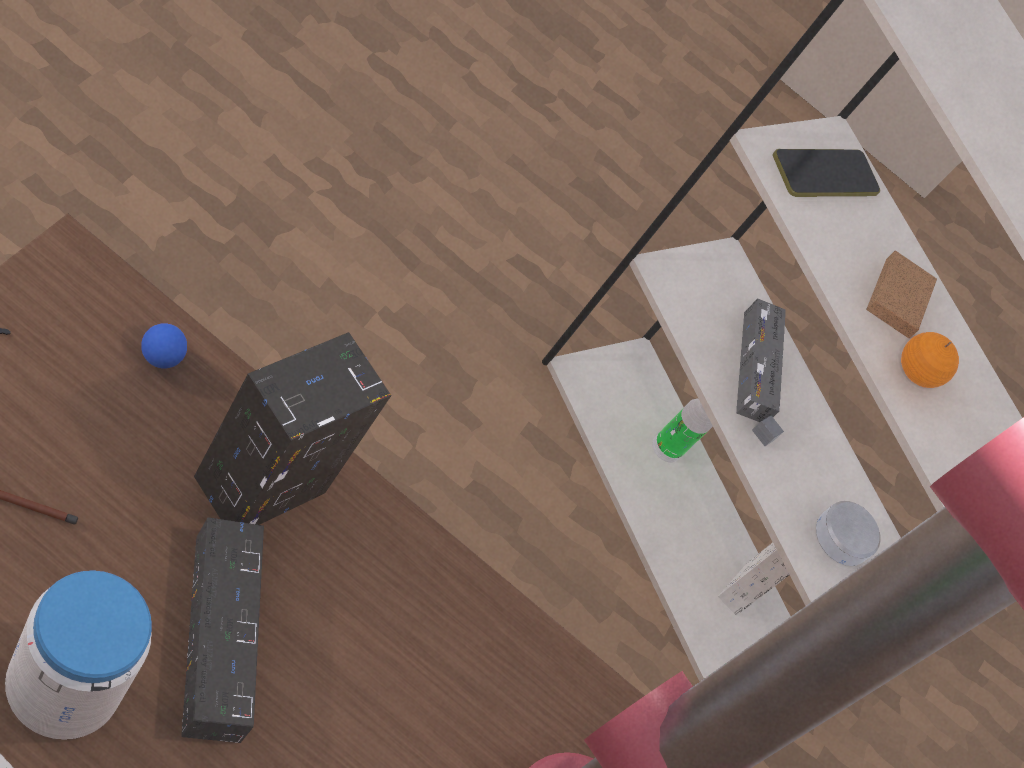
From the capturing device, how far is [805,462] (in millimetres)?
2241

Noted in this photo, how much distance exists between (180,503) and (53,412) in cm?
13.3

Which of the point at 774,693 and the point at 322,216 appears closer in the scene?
the point at 774,693

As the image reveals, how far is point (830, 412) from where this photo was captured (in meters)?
2.308

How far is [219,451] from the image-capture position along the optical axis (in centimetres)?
133.5

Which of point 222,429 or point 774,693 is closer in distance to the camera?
point 774,693

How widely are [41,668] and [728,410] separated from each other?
1.274 m

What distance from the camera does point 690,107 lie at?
2.985m

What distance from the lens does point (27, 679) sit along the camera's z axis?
116.9 centimetres

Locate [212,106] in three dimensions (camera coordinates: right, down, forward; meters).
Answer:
(-0.473, -0.438, 2.539)

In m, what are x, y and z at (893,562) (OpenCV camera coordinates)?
(0.236, 0.110, 0.994)

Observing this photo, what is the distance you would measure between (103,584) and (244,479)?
7.17 inches

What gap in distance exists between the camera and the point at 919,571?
0.974 m

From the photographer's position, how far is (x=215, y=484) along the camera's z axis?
1363 millimetres

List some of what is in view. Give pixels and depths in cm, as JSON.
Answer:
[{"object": "jar", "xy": [78, 654], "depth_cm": 113.5}, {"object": "box", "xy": [291, 431], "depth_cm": 123.8}]

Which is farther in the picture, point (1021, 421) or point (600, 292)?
point (600, 292)

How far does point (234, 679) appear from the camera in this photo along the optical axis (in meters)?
1.269

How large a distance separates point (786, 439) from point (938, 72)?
2.025ft
